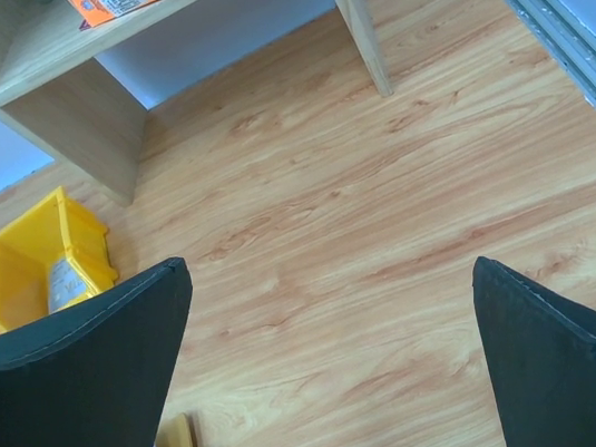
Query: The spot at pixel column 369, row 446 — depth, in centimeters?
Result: Roughly 37 centimeters.
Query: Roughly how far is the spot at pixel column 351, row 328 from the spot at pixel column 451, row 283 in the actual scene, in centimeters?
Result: Roughly 10 centimeters.
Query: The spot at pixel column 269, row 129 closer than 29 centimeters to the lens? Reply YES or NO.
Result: NO.
